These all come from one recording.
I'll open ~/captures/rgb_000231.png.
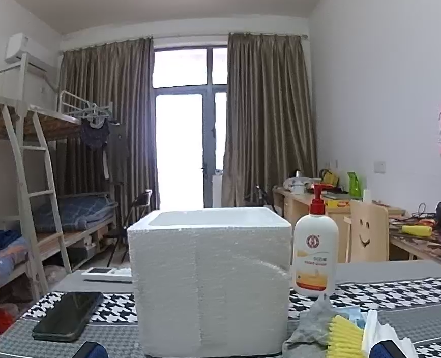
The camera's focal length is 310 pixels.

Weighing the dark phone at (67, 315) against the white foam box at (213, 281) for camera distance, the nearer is the white foam box.
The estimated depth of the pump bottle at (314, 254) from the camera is 49.8 centimeters.
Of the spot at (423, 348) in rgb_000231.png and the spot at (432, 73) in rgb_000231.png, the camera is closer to the spot at (423, 348) in rgb_000231.png.
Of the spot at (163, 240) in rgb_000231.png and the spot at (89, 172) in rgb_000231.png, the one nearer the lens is the spot at (163, 240) in rgb_000231.png.
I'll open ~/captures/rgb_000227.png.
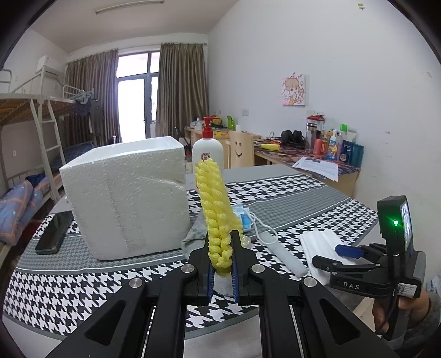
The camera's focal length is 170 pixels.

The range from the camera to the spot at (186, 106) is 324.5 centimeters.
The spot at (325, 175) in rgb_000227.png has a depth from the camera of 62.9 centimeters.
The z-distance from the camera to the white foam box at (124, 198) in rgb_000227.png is 19.2 centimeters.
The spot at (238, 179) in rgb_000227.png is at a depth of 54.8 centimeters.
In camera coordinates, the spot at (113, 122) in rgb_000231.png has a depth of 365.5 centimeters.
